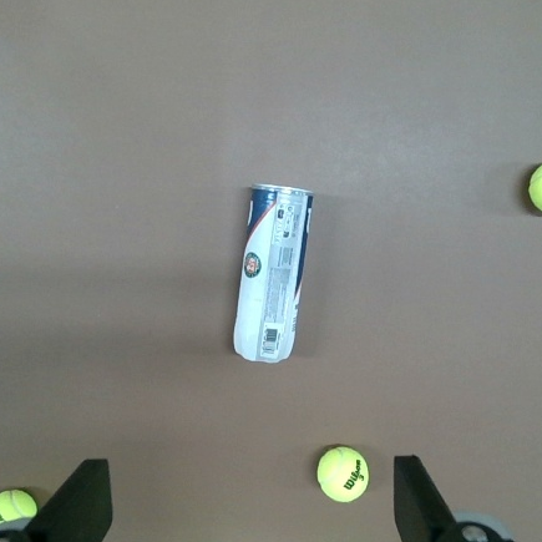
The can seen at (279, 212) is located forty-one centimetres from the end effector's fingertips.
